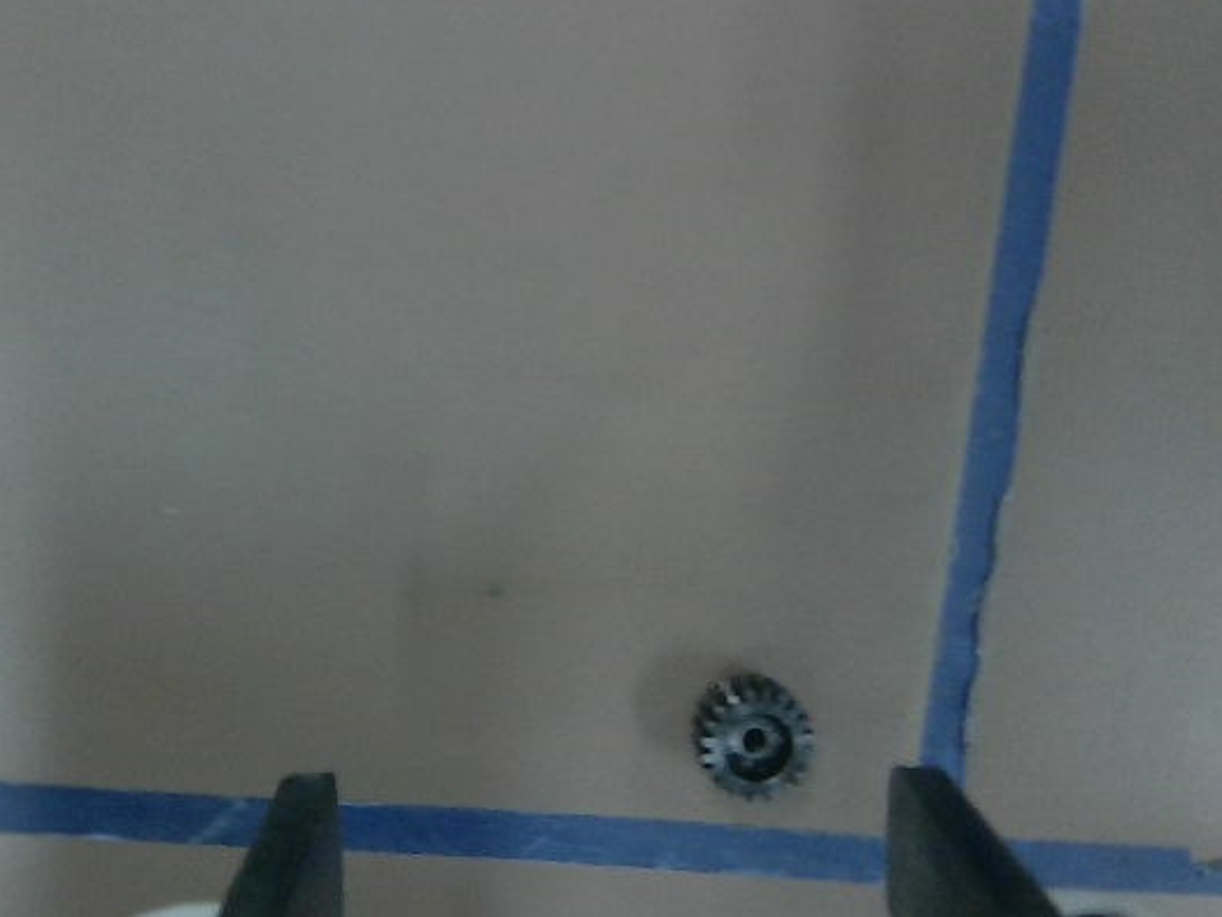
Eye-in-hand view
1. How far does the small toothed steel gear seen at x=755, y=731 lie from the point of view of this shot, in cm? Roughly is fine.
About 21 cm.
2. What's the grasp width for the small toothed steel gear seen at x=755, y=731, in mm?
About 25 mm.
